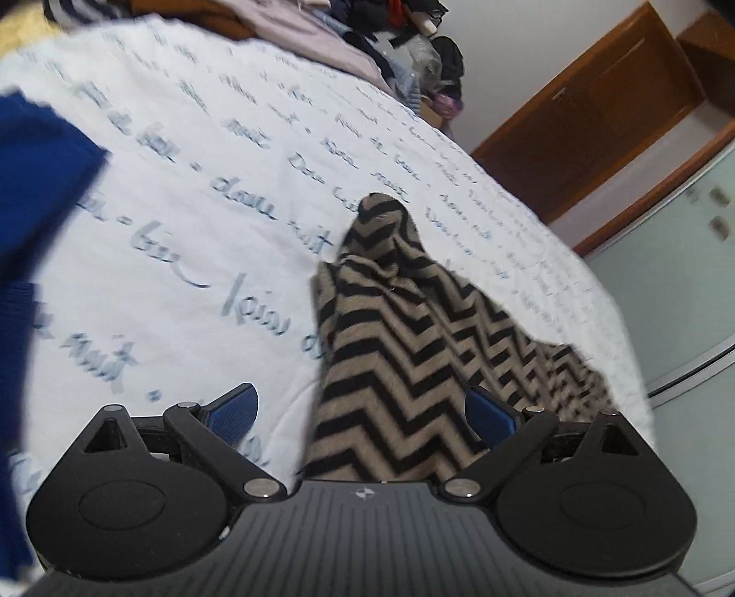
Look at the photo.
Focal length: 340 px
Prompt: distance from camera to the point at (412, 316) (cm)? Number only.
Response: 21.2

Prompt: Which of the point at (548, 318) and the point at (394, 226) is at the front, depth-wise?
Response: point at (394, 226)

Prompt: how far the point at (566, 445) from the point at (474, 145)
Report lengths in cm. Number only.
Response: 255.3

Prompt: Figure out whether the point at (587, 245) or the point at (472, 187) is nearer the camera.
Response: point at (472, 187)

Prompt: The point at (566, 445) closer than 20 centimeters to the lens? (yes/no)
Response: Yes.

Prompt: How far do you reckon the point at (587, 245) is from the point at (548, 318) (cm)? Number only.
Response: 134.5

